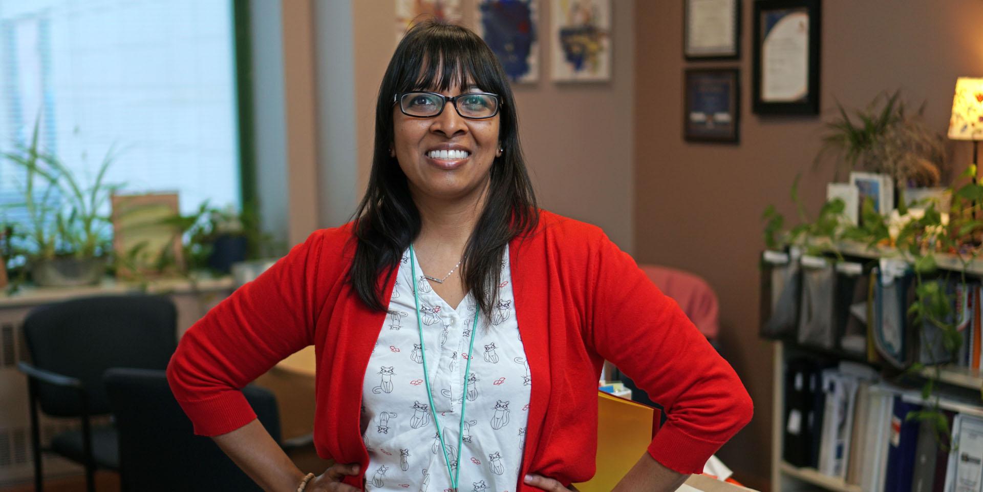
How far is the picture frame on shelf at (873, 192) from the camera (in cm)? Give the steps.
Edge pixels: (849, 182), (893, 182)
Real size ≈ 14.1 cm
Size in pixels = 893 − 849 = 44 px
Focal length ≈ 920 px
Depth = focal length × real size / size in pixels = 920 × 14.1 / 44 = 294.8 cm
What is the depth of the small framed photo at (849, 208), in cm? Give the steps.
Edge pixels: (852, 184), (852, 225)
Real size ≈ 13.6 cm
Size in pixels = 225 − 184 = 41 px
Depth = focal length × real size / size in pixels = 920 × 13.6 / 41 = 305.2 cm
